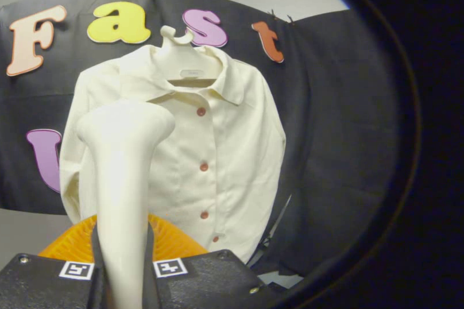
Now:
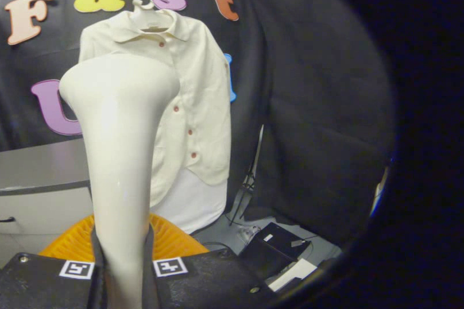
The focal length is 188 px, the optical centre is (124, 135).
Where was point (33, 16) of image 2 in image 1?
[36, 42]
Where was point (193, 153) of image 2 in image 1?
hidden
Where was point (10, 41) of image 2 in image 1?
[8, 70]
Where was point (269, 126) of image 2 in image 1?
[298, 190]
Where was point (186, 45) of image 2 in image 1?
[237, 112]
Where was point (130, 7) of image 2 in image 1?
[157, 40]
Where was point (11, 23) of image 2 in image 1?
[13, 48]
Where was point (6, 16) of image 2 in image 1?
[9, 38]
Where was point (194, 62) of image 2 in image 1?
[246, 142]
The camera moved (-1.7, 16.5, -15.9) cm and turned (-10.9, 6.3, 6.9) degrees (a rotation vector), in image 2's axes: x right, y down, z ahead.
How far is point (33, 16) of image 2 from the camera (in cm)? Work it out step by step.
Match in image 1: (36, 42)
Lens distortion: too large to triangulate
Estimated depth ≈ 59.9 cm
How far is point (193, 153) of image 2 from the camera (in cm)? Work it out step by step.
Match in image 1: hidden, so can't triangulate
Estimated depth ≈ 50.0 cm
